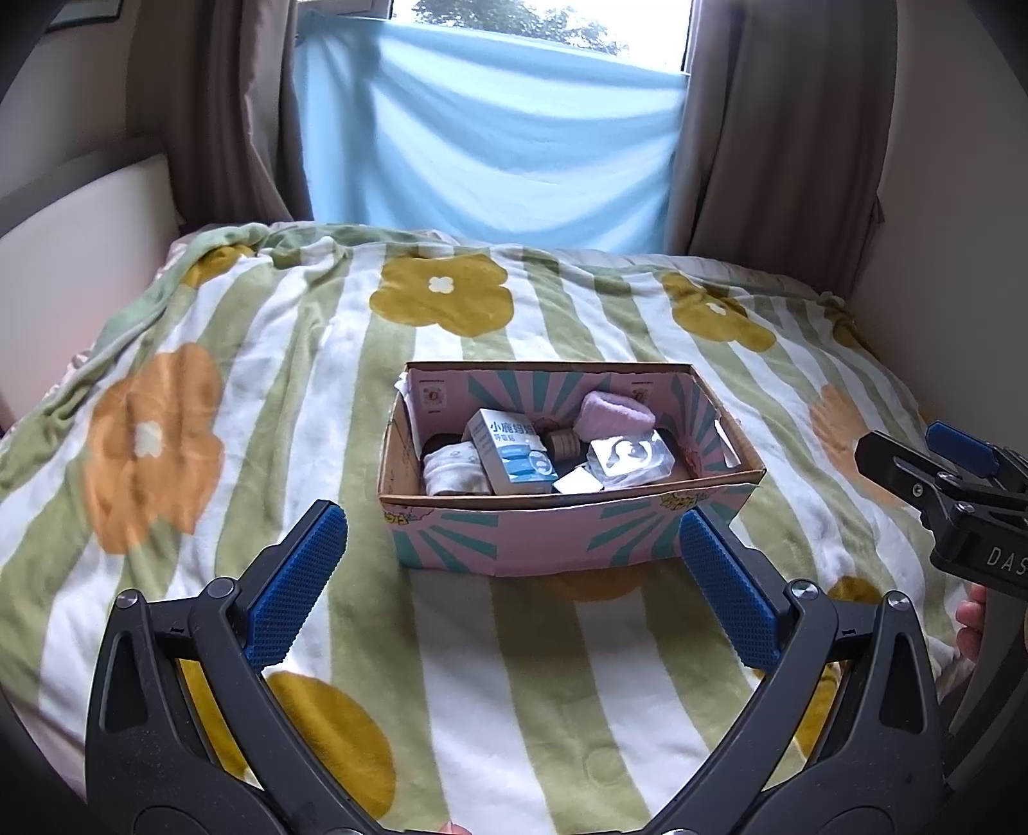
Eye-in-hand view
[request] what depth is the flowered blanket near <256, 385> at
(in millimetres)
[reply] approximately 402mm
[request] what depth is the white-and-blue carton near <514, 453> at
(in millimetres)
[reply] approximately 355mm
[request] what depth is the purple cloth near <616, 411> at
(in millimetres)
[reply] approximately 380mm
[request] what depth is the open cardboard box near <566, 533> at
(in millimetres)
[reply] approximately 279mm
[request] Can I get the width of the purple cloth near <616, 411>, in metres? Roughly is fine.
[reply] approximately 0.04m
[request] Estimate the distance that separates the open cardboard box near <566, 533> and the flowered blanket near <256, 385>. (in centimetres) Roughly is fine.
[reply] approximately 38cm
